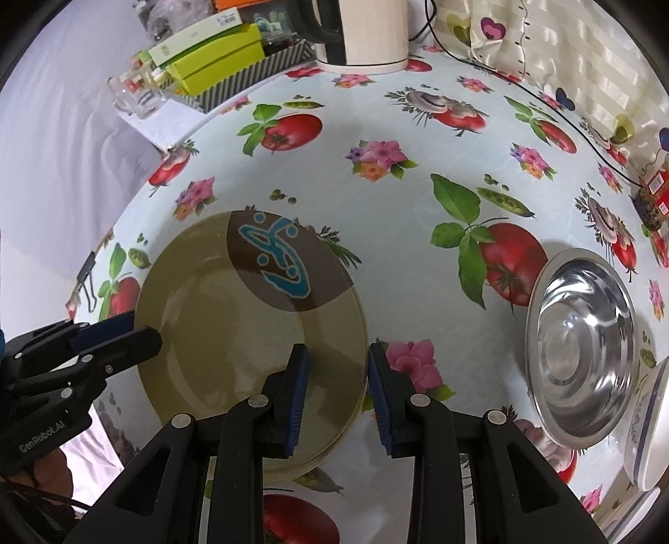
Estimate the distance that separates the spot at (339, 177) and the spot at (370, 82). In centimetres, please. Approximately 19.2 centimeters
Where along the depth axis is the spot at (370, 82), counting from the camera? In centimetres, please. Approximately 26.0 centimeters
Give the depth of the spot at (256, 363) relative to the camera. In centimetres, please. Approximately 13.6 centimeters
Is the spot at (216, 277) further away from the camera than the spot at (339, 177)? Nope
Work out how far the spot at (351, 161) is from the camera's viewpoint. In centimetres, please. Approximately 20.7 centimeters
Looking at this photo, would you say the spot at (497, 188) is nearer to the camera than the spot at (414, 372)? Nope
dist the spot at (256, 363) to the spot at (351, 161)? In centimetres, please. Approximately 17.8 centimeters
